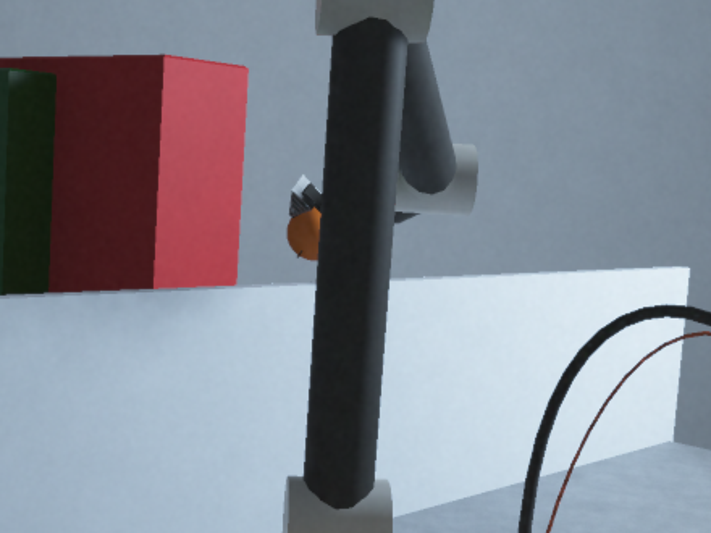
| depth at the point at (437,443) | 1.50 meters |
| nearer the camera, the point at (344,197) or the point at (49,474) | the point at (344,197) |
| the point at (650,296) vs the point at (398,336) farther | the point at (650,296) |
| the point at (359,257) depth (from camera) | 0.85 meters |
| depth at the point at (252,333) | 1.24 meters |
| Euclidean the point at (49,474)–the point at (252,333) | 0.27 meters |
